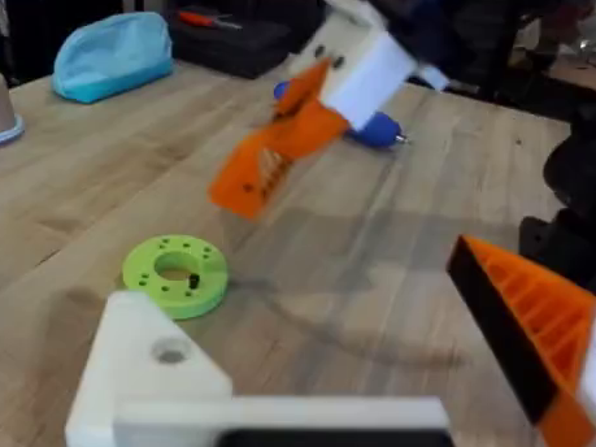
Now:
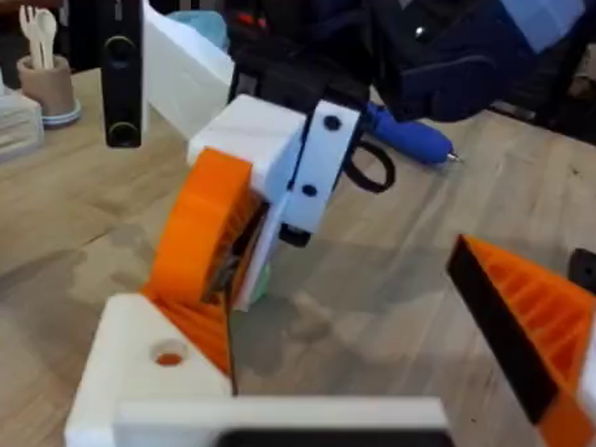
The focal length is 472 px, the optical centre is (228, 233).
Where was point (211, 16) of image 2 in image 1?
[150, 17]
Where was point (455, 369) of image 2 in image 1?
[419, 350]
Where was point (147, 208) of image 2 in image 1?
[99, 220]
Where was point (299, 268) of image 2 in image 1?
[259, 265]
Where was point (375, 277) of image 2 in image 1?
[335, 266]
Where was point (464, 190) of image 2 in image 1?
[415, 170]
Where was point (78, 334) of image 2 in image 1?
[35, 360]
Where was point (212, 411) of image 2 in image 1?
on the gripper
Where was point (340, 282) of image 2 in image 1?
[301, 275]
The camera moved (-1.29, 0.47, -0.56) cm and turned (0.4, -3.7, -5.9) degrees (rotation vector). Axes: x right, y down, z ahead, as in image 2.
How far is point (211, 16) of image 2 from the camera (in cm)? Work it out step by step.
Match in image 1: (150, 17)
Lens distortion: small
With the camera's turn undone = (150, 17) rotated by (-0.4, 3.7, 5.9) degrees = (203, 17)
Shift in x = 203 - 211 = -8 px, too small to triangulate
Depth by eye ≈ 75.4 cm
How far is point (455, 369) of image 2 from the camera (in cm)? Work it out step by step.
Match in image 1: (419, 350)
Lens distortion: small
With the camera's turn undone = (419, 350) rotated by (-0.4, 3.7, 5.9) degrees = (442, 378)
Shift in x = 442 - 455 = -13 px
Pixels from centre = 442 - 228 = 214 px
Depth = (focal length * move right - pixels from centre * move ahead) / shift = (472 * (-1.29) - 214 * (-0.56)) / (-13) = (-608.88 - (-119.84)) / (-13) = -489.04 / (-13) = 37.6 cm
